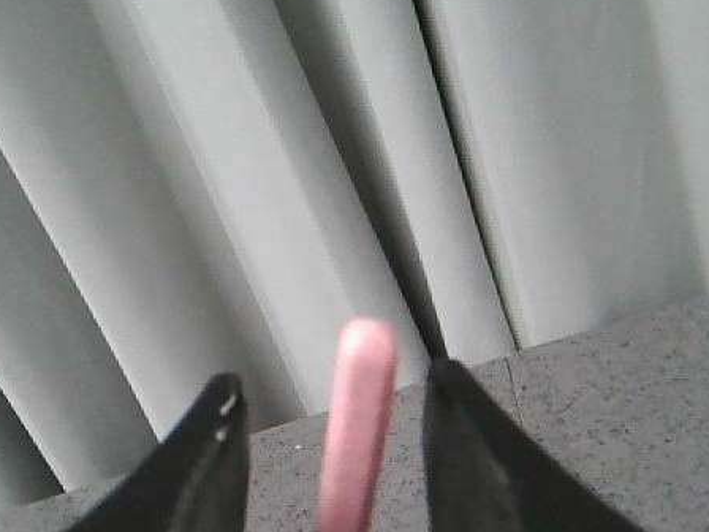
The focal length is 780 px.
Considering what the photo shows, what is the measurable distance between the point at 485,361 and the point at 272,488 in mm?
145

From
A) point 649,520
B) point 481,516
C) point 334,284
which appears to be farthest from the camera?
point 334,284

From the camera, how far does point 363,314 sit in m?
0.470

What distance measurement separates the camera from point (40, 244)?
0.490 metres

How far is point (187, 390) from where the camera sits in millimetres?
516

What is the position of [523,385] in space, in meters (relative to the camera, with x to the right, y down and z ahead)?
(0.093, 0.066, 0.442)

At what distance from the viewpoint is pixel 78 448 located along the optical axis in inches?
21.29

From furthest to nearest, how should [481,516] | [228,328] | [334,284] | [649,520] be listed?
1. [228,328]
2. [334,284]
3. [649,520]
4. [481,516]

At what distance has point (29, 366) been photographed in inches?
20.12

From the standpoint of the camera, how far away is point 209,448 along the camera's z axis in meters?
0.089

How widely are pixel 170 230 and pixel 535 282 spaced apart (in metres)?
0.227

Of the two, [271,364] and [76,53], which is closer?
[76,53]

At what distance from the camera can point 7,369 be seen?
50.4cm

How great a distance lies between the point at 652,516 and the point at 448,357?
175mm

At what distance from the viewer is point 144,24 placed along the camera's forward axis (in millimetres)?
420

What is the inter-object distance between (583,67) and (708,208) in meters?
0.122

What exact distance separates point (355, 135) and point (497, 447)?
373mm

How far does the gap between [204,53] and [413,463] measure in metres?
0.243

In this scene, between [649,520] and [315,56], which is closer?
[649,520]

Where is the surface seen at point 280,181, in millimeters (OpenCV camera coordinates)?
(-41, -48, 434)

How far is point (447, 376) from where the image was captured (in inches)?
4.24

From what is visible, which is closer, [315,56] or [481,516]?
[481,516]

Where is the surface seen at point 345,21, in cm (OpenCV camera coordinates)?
(-0.4, -12.7, 39.8)
